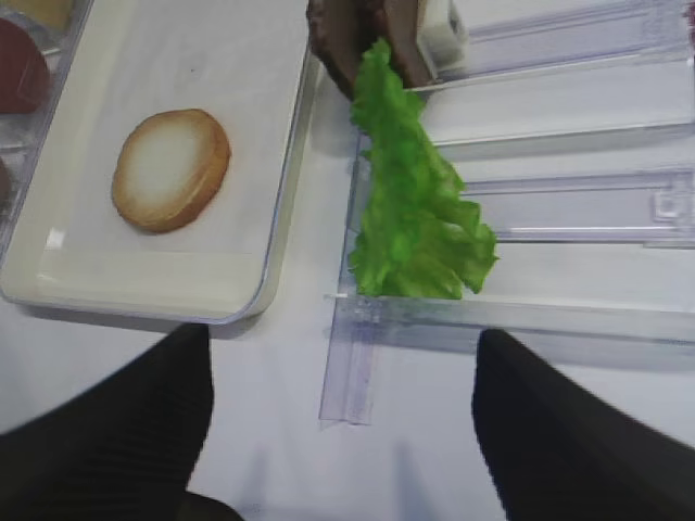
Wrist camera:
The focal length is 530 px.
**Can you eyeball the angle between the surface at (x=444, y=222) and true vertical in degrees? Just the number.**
27

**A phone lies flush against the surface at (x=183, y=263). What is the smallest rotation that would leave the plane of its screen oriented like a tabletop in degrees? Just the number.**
2

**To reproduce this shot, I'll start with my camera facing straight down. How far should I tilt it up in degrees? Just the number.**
31

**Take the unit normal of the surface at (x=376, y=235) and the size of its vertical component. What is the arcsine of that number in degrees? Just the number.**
38

